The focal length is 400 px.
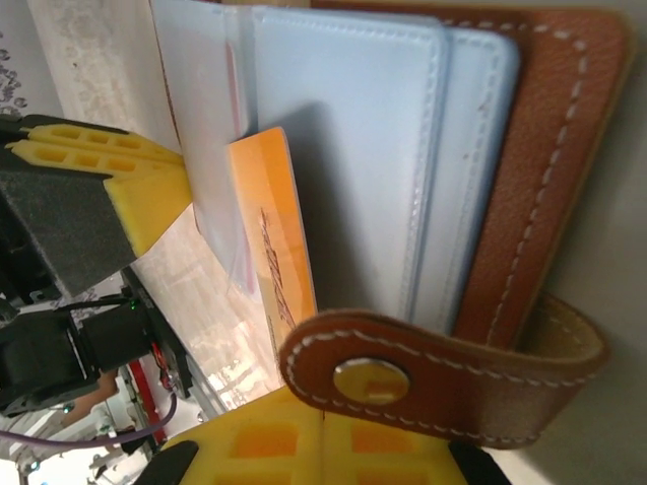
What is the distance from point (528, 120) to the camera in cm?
5.4

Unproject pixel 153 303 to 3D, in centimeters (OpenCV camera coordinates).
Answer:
(-18.0, 6.5, 42.2)

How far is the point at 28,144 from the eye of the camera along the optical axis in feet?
0.49

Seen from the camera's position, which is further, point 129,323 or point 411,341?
point 129,323

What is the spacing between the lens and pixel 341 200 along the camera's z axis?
87mm

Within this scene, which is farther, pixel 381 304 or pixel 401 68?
pixel 381 304

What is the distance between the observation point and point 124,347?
0.41m

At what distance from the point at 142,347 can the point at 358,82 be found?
42.7 centimetres

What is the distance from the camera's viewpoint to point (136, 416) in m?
1.26

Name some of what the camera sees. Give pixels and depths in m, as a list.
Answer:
- gold credit card [272, 223]: 0.095 m

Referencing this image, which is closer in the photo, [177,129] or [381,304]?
[381,304]

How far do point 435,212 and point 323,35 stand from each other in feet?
0.13

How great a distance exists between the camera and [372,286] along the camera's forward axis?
8.7 centimetres

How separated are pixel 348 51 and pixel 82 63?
342 millimetres

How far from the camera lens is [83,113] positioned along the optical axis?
0.41 metres

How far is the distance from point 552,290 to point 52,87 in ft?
2.25

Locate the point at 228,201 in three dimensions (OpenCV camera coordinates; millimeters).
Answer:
(-33, -14, 139)

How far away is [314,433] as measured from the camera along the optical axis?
0.214ft
